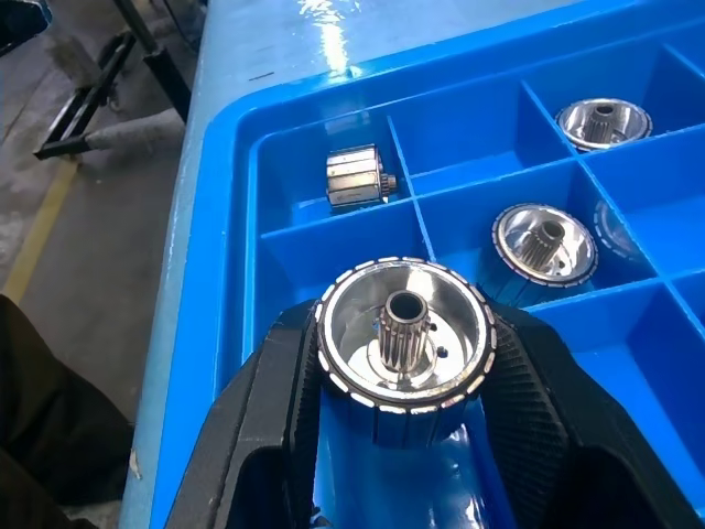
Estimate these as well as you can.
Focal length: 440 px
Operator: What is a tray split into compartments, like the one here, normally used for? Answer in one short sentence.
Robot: It is used to keep parts sorted and apart during storage or transport.
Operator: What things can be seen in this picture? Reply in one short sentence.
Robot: There are shiny cylindrical metal parts, a blue divided tray, two black gripper fingers, a blue table surface and a floor with a yellow line.
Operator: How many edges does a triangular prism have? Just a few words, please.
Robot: Nine edges
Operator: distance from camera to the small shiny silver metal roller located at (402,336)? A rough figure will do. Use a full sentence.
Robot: The distance from the camera to the small shiny silver metal roller located at (402,336) is 0.08 metres.
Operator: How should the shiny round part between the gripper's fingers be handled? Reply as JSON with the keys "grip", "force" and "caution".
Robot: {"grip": "hold it by opposite sides of its outer wall", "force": "firm enough to stop slipping, but no tighter", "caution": "keep it level and avoid knocking it against other parts"}
